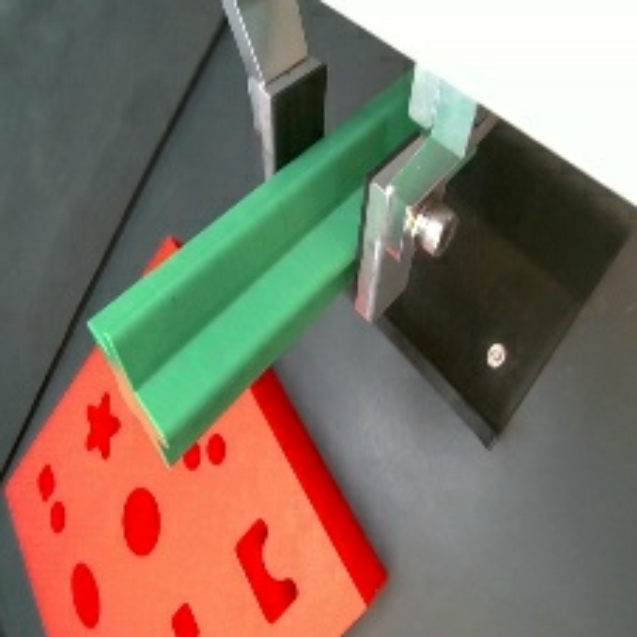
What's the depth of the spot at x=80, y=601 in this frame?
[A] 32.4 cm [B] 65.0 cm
A
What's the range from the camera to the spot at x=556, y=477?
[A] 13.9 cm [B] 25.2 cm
B
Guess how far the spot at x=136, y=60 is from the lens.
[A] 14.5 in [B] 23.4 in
A
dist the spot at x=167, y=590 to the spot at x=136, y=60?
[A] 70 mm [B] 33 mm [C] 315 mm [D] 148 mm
C
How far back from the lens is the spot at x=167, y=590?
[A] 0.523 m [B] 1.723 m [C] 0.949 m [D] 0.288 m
D
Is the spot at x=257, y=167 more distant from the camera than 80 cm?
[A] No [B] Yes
A
